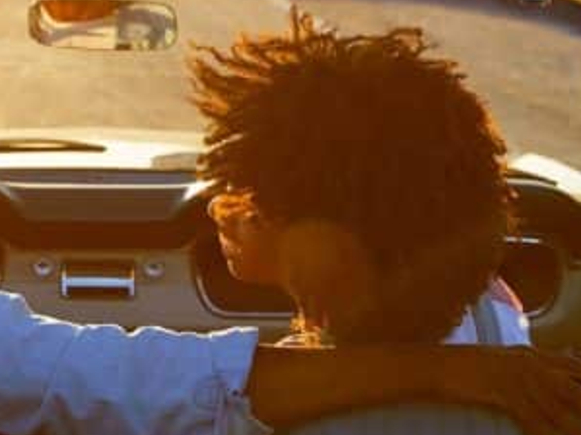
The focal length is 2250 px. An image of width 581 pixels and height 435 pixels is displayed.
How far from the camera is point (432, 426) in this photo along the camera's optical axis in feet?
8.46

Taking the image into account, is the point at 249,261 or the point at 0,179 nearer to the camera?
the point at 249,261

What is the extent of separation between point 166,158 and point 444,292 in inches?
93.2

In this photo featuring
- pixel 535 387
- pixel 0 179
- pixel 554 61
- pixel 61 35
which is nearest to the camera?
pixel 535 387

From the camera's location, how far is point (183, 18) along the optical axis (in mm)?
18432

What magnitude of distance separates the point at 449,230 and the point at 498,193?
3.6 inches

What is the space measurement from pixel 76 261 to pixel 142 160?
445 millimetres

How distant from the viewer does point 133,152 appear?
520cm

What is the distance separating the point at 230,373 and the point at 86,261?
2153mm

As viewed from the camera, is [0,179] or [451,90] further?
[0,179]

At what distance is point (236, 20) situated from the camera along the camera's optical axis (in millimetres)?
18683

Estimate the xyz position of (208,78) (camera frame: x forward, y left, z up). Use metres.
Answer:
(2.85, 0.10, 0.18)

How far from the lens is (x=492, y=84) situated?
54.5 feet

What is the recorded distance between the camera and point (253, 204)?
110 inches

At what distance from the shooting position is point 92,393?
8.64ft

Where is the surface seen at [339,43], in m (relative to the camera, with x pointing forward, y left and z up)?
(2.76, -0.06, 0.21)

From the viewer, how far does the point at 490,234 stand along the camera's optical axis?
276 cm

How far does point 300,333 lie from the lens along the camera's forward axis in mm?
2967

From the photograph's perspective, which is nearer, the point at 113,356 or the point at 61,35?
the point at 113,356

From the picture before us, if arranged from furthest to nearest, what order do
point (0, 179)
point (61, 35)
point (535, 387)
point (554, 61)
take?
point (554, 61) → point (0, 179) → point (61, 35) → point (535, 387)

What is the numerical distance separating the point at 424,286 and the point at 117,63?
596 inches

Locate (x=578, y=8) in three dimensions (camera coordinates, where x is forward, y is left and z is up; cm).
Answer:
(384, -48, 35)

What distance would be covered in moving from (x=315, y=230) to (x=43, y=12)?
149 cm
